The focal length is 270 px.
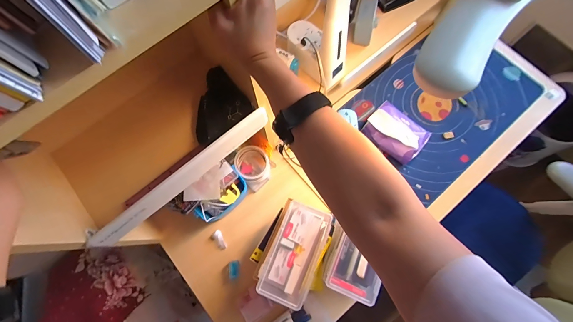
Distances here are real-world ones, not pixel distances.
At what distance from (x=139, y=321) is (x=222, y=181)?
0.612 meters

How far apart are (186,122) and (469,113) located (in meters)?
0.795

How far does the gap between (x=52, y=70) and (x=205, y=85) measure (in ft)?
1.178

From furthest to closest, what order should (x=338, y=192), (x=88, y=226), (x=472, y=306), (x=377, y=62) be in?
(x=377, y=62) → (x=88, y=226) → (x=338, y=192) → (x=472, y=306)

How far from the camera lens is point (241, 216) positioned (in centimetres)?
74.7

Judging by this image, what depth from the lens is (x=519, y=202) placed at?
1.011 m

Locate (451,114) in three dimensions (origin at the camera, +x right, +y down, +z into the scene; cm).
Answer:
(49.1, -14.0, 79.8)

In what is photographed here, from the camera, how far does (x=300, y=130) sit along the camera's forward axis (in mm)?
298

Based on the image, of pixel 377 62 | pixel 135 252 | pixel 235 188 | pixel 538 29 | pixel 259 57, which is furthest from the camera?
pixel 538 29

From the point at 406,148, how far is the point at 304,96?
49.7 cm

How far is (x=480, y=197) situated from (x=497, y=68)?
54.1 centimetres

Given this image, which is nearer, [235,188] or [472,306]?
[472,306]

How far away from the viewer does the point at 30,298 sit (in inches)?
32.20

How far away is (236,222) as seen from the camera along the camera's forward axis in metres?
0.744

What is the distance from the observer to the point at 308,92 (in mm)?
307

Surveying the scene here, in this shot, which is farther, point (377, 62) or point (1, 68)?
point (377, 62)

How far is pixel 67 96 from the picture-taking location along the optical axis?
0.769 ft

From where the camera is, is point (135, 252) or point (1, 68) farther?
point (135, 252)

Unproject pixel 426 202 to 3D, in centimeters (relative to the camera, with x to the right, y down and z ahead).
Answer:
(38.7, 11.6, 74.0)

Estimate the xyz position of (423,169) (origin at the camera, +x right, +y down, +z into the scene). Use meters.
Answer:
(0.390, 0.025, 0.762)

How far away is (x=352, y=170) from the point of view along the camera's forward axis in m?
0.266

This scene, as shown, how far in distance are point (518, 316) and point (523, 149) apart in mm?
1206

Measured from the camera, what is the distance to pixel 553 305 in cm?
75.9
